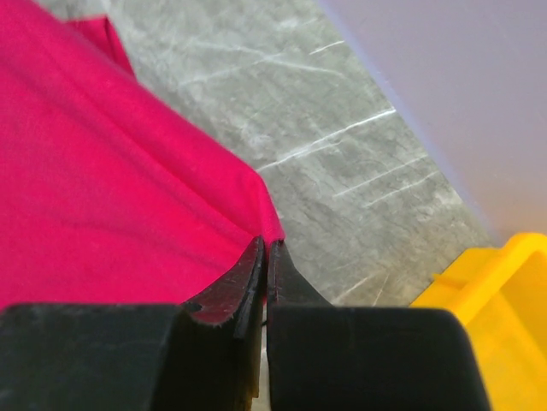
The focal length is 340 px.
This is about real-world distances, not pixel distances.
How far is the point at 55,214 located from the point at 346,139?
209 mm

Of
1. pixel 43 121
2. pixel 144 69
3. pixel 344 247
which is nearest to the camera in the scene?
pixel 43 121

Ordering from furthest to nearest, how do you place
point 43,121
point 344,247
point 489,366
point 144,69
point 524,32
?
point 489,366 > point 344,247 > point 144,69 > point 43,121 > point 524,32

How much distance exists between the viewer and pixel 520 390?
292mm

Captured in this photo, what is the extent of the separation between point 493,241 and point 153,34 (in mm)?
319

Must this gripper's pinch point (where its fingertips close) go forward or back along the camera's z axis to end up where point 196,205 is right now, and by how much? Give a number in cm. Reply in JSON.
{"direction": "forward", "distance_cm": 6.1}

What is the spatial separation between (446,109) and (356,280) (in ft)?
0.470

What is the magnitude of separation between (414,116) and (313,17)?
0.368ft

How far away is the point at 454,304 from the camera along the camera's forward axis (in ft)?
0.708

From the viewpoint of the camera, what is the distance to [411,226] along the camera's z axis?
0.899 ft

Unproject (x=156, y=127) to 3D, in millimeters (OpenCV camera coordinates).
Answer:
(-71, -44, 192)

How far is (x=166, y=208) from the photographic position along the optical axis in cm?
21.5

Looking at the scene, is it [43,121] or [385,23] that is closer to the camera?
[43,121]

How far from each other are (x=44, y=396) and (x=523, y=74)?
0.237 meters

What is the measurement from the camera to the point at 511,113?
20.6 cm

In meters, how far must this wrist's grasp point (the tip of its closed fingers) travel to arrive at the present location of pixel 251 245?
0.017

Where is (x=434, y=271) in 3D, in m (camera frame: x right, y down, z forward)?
(0.128, 0.056, 0.278)

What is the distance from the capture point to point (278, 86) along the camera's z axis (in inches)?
9.91

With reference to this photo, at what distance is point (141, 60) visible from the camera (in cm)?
22.9

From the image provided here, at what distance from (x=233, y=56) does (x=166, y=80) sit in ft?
0.169

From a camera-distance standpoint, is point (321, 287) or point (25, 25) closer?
point (25, 25)

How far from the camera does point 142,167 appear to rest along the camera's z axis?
21.0 cm

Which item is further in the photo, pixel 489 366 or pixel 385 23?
pixel 489 366

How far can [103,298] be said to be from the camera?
215 millimetres

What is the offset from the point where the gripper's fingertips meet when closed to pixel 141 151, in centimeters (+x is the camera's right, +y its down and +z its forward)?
(-7.9, -5.0, 5.5)

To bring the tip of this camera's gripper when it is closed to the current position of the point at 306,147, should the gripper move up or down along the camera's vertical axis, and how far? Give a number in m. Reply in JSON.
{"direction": "up", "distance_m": 0.061}

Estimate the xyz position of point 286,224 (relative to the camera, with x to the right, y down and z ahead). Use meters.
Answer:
(0.005, 0.016, 0.249)
